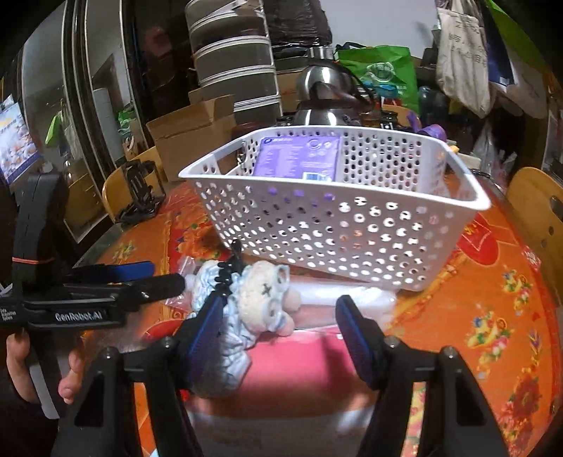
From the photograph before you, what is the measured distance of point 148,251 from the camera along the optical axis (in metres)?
0.324

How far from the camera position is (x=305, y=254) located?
0.210 metres

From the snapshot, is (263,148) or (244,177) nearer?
(244,177)

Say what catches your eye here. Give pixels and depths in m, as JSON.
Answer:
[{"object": "teddy bear", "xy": [262, 299], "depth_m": 0.136}, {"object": "white basket", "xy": [338, 229], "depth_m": 0.166}]

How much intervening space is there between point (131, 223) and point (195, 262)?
0.934ft

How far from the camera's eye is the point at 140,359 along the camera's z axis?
0.065 meters

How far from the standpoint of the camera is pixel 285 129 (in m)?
0.323

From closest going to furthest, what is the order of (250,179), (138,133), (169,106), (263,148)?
(250,179) < (263,148) < (169,106) < (138,133)

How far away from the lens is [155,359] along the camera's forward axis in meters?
0.062

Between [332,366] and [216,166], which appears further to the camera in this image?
[216,166]

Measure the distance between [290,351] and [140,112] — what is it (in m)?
1.066

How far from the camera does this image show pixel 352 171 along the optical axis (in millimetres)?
316

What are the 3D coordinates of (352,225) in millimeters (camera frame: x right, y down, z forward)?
(56, -12, 158)

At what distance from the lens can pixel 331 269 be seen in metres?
0.211

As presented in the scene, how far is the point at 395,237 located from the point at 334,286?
80mm

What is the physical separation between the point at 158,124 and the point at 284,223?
1.577ft

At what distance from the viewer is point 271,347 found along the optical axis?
15.3 centimetres

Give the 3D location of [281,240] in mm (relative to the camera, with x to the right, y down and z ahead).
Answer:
(2, -1, 210)
